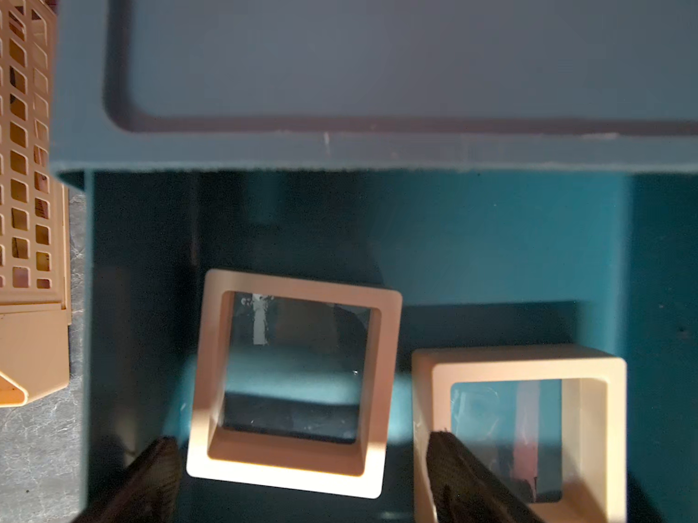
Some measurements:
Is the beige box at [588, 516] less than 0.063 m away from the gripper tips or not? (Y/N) N
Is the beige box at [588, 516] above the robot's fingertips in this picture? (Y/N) N
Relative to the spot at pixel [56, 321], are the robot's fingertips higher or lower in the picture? lower
